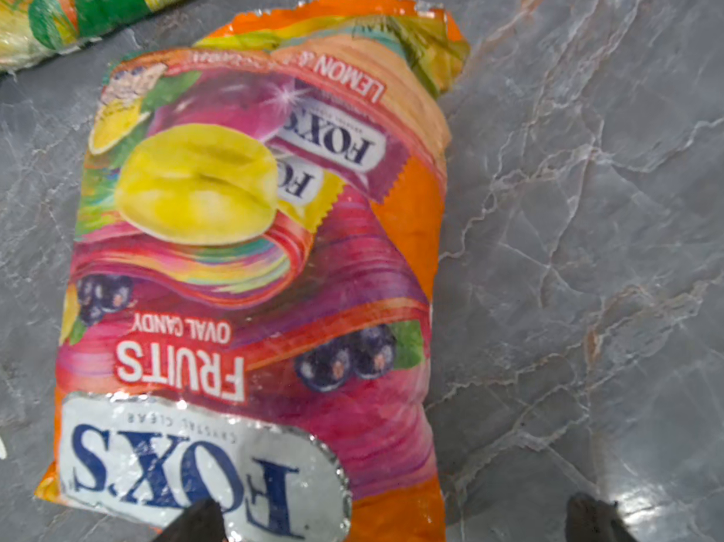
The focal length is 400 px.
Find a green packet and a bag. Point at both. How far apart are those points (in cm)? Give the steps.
Green packet: at (13, 10), depth ≈ 14.3 cm
Bag: at (244, 367), depth ≈ 9.2 cm
Difference across the image ≈ 15.1 cm
Depth difference = 14.3 - 9.2 = 5.1 cm
Straight-line distance = √(difference across the image² + depth difference²) = √(15.1² + 5.1²) = 15.9 cm
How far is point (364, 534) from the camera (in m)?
0.092
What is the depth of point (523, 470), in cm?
11.5
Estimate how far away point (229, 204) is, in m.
0.095
